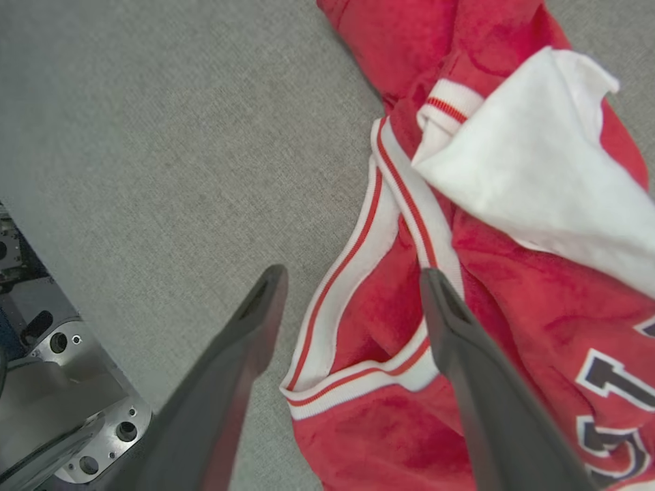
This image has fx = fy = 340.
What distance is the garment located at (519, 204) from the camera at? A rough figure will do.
11 centimetres
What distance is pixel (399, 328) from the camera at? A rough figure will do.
15 centimetres
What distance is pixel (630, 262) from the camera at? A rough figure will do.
10 centimetres
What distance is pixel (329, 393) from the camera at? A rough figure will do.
18 centimetres
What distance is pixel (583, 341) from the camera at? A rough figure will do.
11 centimetres
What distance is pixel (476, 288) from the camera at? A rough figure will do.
15 centimetres
